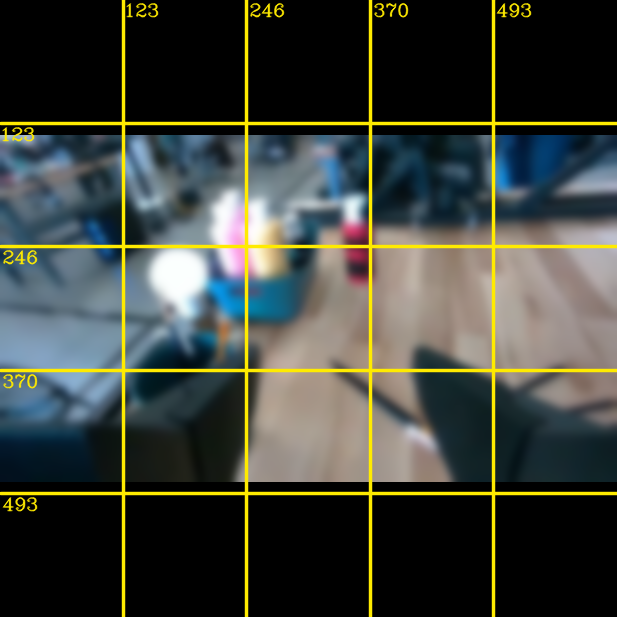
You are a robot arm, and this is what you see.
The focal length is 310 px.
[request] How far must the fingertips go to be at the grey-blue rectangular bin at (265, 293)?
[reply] 31.3 centimeters
